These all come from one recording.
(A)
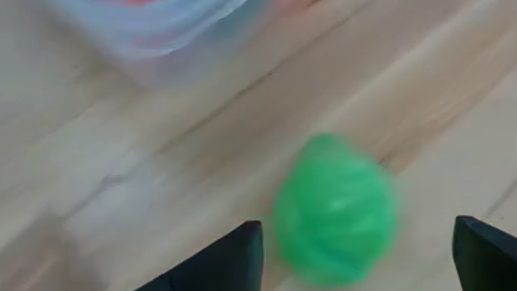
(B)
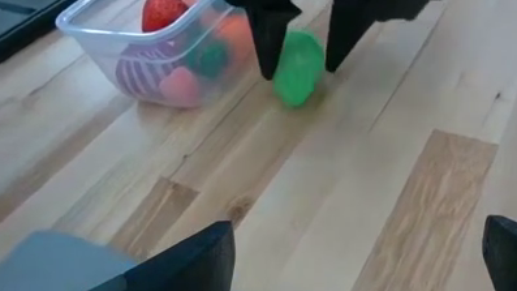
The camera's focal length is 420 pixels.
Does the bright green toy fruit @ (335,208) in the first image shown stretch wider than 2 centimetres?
yes
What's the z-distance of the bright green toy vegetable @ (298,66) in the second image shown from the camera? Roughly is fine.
34 centimetres
